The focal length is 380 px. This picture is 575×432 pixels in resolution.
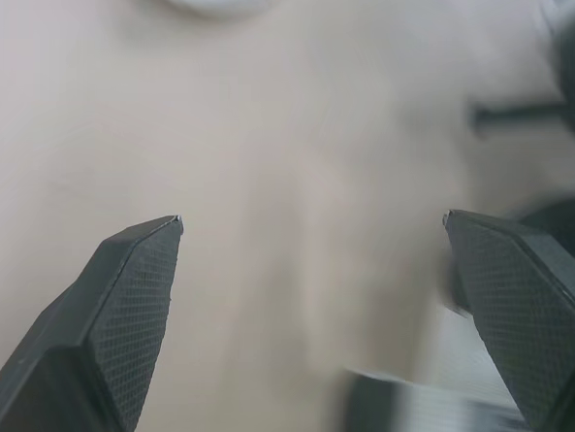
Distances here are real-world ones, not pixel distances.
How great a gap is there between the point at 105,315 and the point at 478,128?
206 mm

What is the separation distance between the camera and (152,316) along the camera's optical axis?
0.079 metres

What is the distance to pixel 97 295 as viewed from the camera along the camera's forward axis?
62 mm

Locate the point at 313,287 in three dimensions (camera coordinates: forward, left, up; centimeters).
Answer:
(15.6, -1.0, -2.9)

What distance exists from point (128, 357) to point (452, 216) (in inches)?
3.21

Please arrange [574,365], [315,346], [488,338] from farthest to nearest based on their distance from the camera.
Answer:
[315,346], [488,338], [574,365]

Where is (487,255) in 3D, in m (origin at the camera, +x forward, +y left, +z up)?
(0.083, -0.043, -0.009)

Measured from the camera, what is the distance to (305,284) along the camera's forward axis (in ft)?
0.515

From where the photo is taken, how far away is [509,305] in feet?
0.247

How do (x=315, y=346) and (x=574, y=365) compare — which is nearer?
(x=574, y=365)

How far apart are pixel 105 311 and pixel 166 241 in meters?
0.029

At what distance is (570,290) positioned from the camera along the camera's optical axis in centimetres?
6.2

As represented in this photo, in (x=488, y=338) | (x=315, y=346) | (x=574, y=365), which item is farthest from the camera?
(x=315, y=346)

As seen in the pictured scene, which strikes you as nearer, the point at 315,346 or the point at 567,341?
the point at 567,341

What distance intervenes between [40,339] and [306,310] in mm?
105

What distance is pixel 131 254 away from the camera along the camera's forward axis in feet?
0.231

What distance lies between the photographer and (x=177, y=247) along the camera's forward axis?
0.324 feet

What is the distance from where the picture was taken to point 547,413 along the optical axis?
66 millimetres

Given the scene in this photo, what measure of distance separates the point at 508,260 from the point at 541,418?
1.10 inches

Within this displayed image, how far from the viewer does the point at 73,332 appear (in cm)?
5.6

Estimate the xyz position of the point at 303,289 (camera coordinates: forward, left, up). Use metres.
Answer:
(0.156, -0.006, -0.030)

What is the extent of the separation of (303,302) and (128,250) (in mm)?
93

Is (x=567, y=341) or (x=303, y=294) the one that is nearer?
(x=567, y=341)
